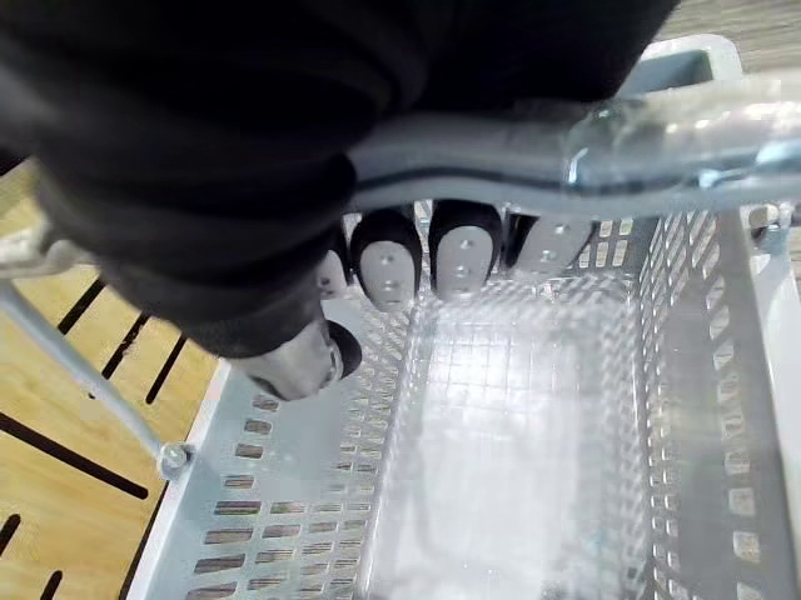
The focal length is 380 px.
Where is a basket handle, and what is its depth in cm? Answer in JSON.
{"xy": [651, 149], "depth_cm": 5.8}
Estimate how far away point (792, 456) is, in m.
0.107
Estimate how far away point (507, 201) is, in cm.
7.0
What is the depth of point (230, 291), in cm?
6.2
